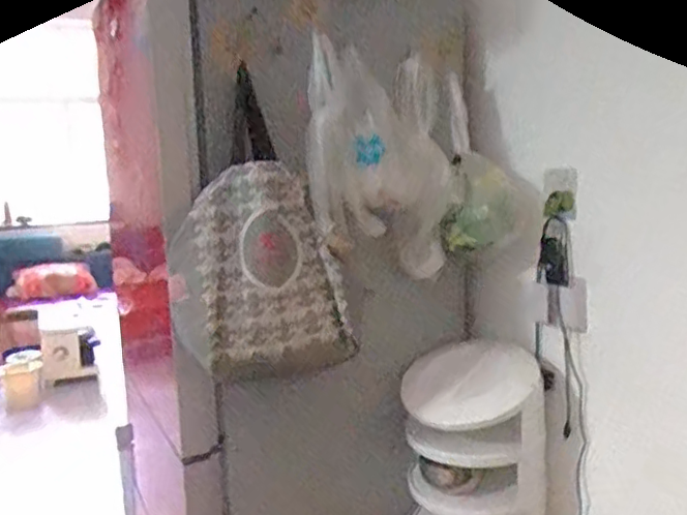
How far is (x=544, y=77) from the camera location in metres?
1.155

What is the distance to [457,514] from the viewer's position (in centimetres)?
109.0

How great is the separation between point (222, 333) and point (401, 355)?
1.259 feet

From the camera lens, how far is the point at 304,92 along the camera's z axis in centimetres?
103.2

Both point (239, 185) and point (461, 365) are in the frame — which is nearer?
point (239, 185)

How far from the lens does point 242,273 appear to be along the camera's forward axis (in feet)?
2.992

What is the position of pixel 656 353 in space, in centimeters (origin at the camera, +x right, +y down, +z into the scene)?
(51.7, 15.8, 106.4)

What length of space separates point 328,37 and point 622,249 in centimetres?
60.0

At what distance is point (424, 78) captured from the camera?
113.2 cm

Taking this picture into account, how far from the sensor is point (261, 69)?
1.017m

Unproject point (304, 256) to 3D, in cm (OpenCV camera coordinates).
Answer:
(-5.8, -0.1, 96.0)

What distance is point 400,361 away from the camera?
1152 millimetres

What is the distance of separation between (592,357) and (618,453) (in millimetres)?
165

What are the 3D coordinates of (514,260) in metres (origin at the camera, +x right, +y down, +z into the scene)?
(0.297, 0.004, 1.119)

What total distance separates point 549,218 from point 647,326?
0.237 metres

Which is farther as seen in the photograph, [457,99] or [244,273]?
[457,99]

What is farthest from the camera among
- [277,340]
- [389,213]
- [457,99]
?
[457,99]

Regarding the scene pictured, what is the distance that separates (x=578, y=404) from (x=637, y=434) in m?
0.105

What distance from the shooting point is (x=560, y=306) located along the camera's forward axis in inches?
42.95

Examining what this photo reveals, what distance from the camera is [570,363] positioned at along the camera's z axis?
1.095 m

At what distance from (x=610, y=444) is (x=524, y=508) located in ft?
0.606

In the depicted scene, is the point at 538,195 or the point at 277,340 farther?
the point at 538,195

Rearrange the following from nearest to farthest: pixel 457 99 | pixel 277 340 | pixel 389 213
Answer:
pixel 277 340 < pixel 389 213 < pixel 457 99
